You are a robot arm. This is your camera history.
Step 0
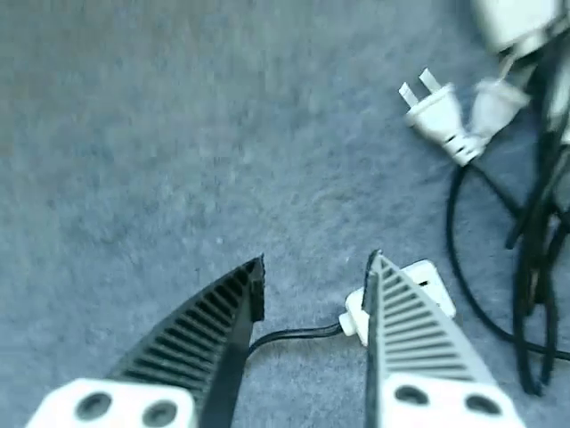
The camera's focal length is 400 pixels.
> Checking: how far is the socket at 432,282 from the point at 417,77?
about 108 millimeters
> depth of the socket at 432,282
about 195 millimeters
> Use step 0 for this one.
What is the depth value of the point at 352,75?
about 223 millimeters
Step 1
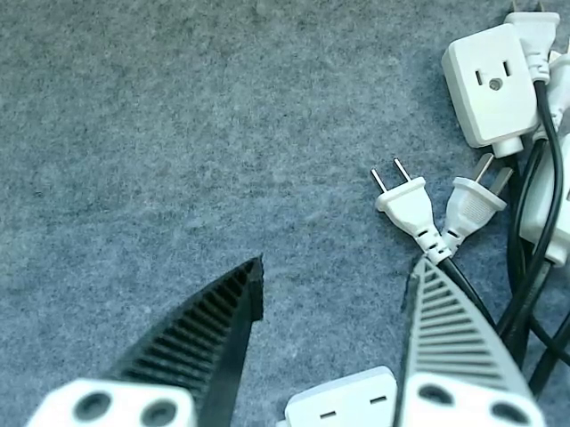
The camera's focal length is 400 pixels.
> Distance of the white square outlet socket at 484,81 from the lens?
about 177 millimeters
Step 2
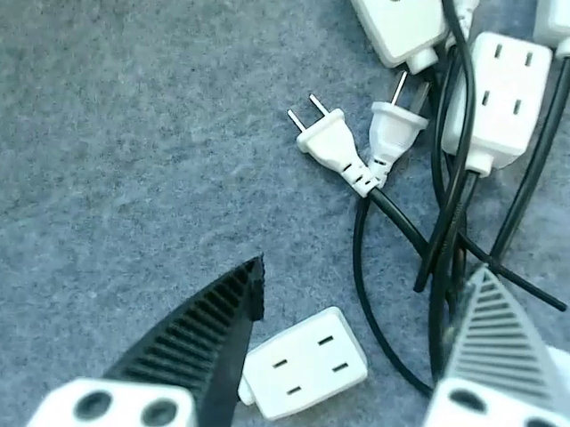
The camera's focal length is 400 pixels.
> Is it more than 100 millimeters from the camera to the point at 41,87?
yes
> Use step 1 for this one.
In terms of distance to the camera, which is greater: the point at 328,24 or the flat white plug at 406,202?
the point at 328,24
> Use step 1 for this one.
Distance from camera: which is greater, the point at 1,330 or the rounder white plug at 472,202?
the point at 1,330
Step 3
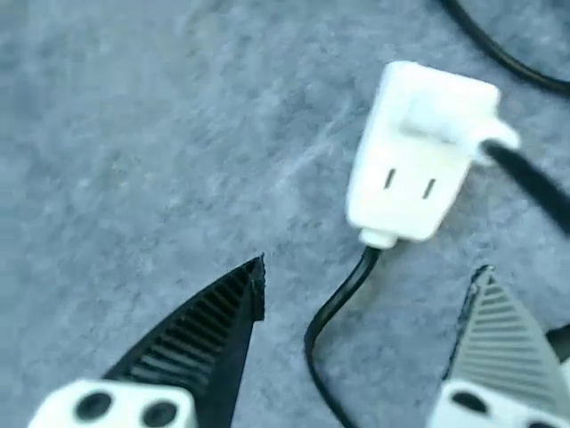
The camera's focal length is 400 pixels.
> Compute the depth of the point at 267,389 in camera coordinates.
about 182 millimeters
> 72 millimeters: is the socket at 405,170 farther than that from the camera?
yes
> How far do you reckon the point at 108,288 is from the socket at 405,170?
about 133 millimeters
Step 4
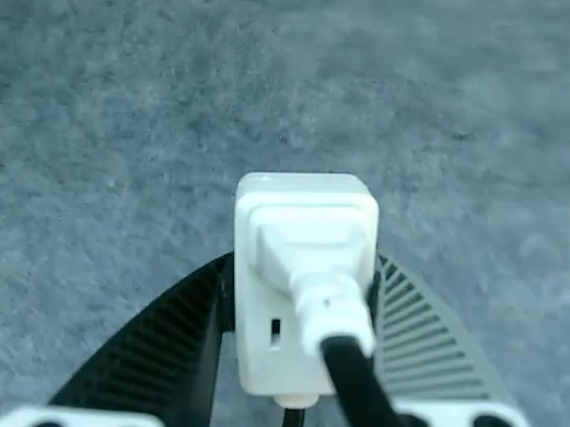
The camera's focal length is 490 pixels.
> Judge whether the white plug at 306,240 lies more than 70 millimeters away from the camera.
yes
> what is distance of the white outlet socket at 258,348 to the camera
about 122 millimeters
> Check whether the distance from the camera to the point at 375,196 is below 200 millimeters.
yes
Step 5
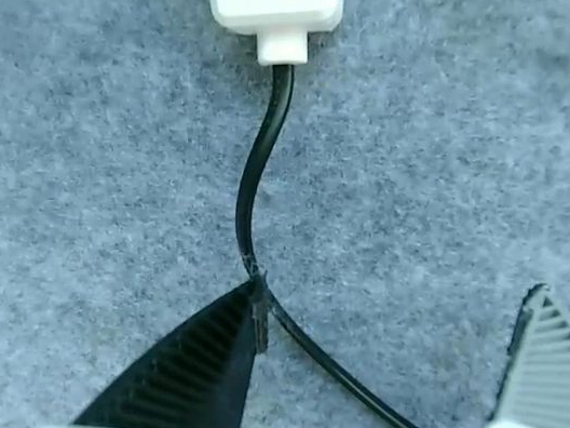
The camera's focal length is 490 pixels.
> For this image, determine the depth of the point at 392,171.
about 128 millimeters
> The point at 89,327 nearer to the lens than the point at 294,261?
no
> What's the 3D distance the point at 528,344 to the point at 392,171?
about 53 millimeters
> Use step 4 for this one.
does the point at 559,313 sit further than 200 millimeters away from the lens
no
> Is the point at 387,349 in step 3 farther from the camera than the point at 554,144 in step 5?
yes
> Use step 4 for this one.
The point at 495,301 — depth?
about 162 millimeters
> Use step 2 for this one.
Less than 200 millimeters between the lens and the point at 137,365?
yes
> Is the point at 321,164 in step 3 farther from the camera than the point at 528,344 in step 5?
yes
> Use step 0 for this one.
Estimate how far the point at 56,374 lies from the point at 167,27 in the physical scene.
about 243 millimeters
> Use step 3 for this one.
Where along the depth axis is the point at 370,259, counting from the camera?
about 144 millimeters
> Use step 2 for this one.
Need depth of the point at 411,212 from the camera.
about 182 millimeters
